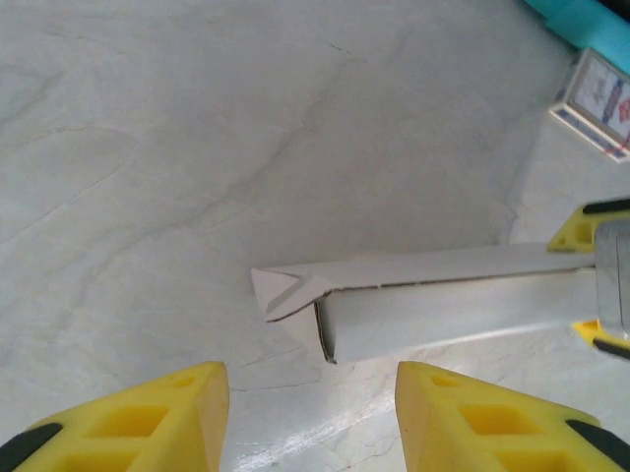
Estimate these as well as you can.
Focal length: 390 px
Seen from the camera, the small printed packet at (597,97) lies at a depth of 0.32 m.
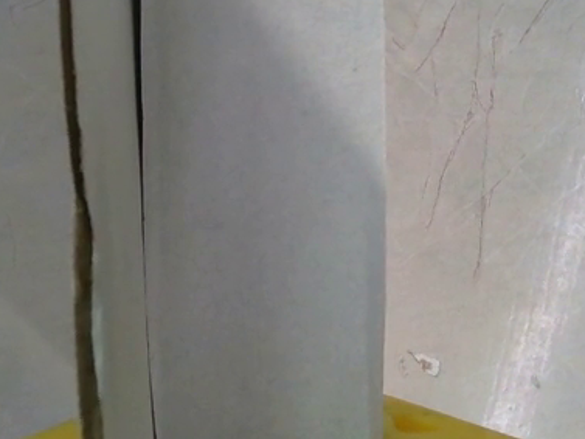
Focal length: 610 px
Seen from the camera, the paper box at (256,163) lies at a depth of 0.06 m.
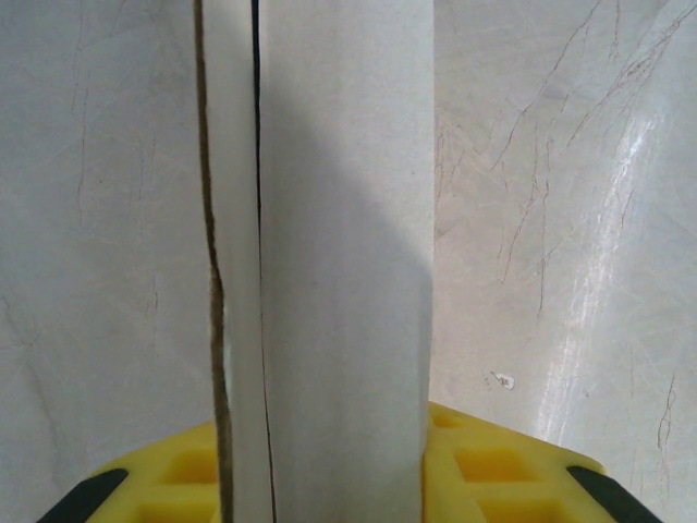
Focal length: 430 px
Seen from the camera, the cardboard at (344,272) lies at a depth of 0.06 m.
